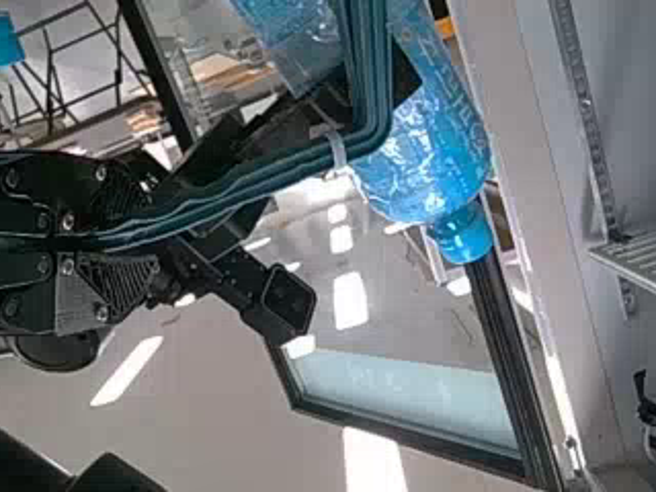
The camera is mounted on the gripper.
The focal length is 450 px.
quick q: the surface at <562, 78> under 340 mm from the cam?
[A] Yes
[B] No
B
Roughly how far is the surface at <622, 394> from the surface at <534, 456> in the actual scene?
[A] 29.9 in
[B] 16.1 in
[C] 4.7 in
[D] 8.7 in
D
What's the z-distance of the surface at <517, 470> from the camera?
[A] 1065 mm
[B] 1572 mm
A
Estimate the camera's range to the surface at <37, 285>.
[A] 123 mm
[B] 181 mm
A
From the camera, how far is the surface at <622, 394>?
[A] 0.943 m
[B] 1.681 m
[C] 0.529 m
A
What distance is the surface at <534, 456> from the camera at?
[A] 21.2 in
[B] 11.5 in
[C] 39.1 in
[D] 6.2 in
C
